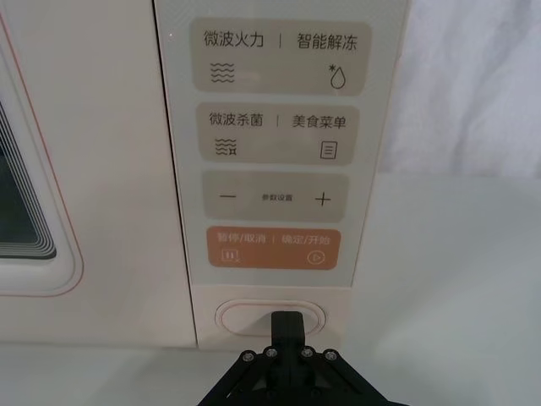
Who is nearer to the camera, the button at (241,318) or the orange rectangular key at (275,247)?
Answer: The orange rectangular key.
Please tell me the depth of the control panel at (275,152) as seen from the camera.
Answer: 12.6 cm.
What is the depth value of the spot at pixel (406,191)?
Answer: 38.4 cm.
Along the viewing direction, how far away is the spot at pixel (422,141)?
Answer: 49.0 cm.
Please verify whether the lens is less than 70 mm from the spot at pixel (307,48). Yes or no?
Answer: No.
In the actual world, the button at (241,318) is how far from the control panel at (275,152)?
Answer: 9.4 cm.
